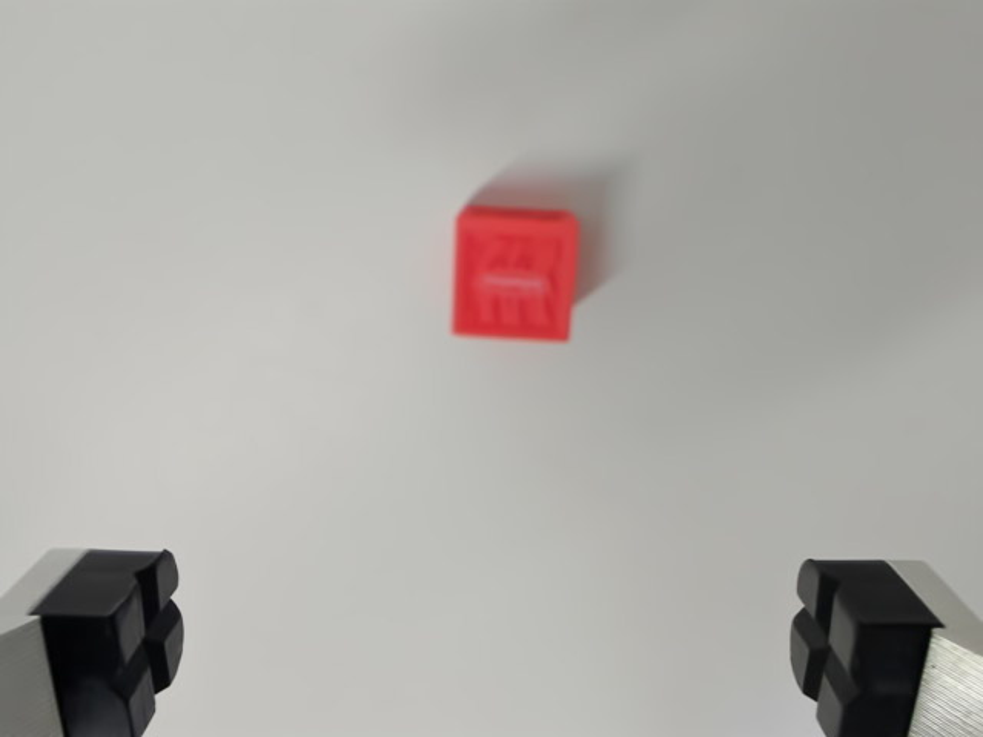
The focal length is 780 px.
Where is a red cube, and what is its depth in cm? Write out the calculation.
Position in the image: (516, 254)
Edges: (456, 270), (574, 277)
Size in pixels = sqrt((574 - 456)**2 + (277 - 270)**2) = 118 px
Physical size ~ 5.2 cm
Depth = focal length * physical size / size in pixels = 780 * 5.2 / 118 = 34.4 cm
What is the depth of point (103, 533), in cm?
43.5
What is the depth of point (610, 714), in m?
0.47
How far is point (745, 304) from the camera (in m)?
0.39
